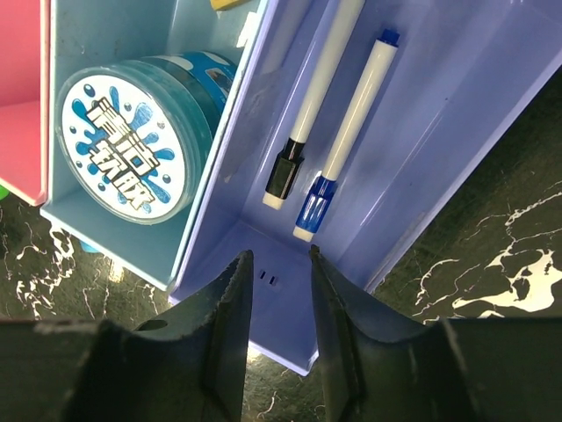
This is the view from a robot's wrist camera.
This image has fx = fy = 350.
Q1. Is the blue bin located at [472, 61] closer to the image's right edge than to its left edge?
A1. Yes.

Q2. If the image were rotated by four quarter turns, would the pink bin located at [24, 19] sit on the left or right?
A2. Left.

